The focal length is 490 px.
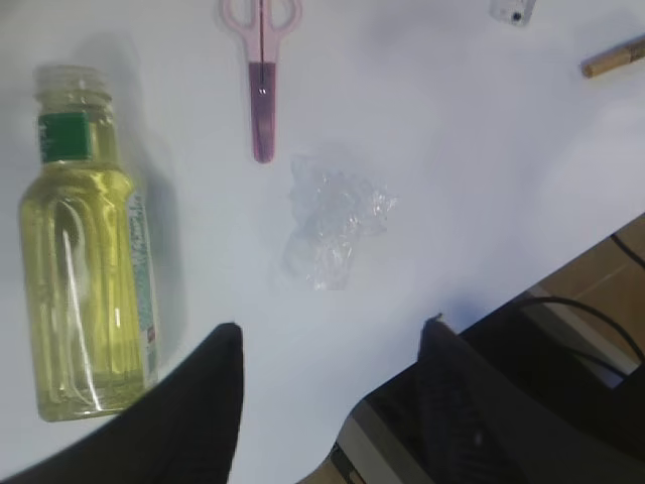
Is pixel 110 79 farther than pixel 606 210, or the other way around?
pixel 606 210

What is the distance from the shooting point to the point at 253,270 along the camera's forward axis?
346 millimetres

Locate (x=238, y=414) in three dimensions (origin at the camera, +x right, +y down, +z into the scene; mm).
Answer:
(-19, 43, 112)

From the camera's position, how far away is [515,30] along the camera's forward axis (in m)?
0.368

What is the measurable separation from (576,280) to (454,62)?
0.994 m

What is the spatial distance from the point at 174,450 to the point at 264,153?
0.286 metres

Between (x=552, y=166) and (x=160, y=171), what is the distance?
11.21 inches

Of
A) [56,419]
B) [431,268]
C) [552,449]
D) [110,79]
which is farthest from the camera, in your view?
[431,268]

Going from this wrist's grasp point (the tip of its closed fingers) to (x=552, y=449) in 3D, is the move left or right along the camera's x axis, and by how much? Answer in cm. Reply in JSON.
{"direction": "right", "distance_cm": 2.9}

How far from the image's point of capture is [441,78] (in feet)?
1.186

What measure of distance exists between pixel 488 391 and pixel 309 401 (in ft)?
0.940

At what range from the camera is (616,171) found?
1.254 ft

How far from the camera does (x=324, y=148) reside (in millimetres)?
351

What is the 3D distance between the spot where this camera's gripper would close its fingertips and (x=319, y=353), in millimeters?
240

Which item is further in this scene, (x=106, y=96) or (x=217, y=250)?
(x=217, y=250)

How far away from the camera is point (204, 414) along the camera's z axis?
87mm

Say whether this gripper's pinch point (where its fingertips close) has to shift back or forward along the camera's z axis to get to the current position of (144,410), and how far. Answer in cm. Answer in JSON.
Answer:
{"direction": "back", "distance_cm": 4.0}

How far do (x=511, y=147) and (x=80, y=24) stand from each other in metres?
0.311

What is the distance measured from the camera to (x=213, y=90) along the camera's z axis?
340mm

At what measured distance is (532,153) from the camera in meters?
0.372

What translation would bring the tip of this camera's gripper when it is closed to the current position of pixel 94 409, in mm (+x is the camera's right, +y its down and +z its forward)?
(-130, 71, 158)

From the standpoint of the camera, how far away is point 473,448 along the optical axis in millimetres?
84

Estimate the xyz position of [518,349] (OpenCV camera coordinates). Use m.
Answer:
(0.252, 0.160, 0.644)

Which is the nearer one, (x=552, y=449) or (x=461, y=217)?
(x=552, y=449)

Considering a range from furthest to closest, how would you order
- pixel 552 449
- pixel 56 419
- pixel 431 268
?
1. pixel 431 268
2. pixel 56 419
3. pixel 552 449

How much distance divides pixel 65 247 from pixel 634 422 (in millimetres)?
562

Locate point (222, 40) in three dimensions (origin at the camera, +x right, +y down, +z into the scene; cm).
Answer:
(-6.9, -12.6, 34.0)
